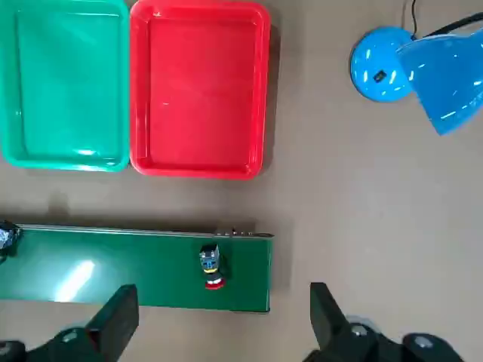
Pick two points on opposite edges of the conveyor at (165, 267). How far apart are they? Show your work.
True span ≈ 52.6 cm
Edge pixels: (5, 259), (271, 273)
Span in the image = √((271 - 5)² + (273 - 259)²) = 266 px
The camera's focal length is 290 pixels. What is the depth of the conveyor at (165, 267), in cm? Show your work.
Distance = focal length · true span / span in the image = 290 · 52.6 / 266 = 57.3 cm
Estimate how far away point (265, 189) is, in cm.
61.4
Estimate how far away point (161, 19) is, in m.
0.567
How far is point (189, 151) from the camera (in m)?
0.604
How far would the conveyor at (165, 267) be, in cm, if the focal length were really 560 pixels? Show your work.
Distance = focal length · true span / span in the image = 560 · 52.6 / 266 = 110.7 cm
